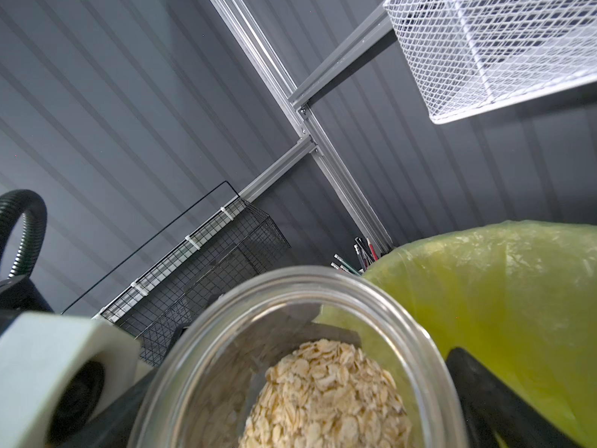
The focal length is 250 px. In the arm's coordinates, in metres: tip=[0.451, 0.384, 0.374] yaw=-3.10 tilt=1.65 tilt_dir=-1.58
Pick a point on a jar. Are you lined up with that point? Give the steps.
Jar: at (199, 399)
Spot straight below the gripper: (324, 362)
Gap right in the picture ≈ -0.027 m
Gap up in the picture ≈ -0.019 m
Picture right, in the arm's axes = (cos(yaw), sin(yaw)) = (cos(-3.10), sin(-3.10)) = (-0.999, -0.042)
Picture up, in the arm's axes = (-sin(yaw), cos(yaw)) = (0.042, -0.999)
Move = gap right × picture right + gap up × picture up = -0.027 × (-0.999, -0.042) + (-0.019) × (0.042, -0.999) = (0.026, 0.020) m
Target = tip + move = (0.451, 0.384) + (0.026, 0.020) = (0.477, 0.404) m
Distance to move = √(0.026² + 0.020²) = 0.033 m
Lined up (within 0.02 m)? 0.033 ≥ 0.02, so no
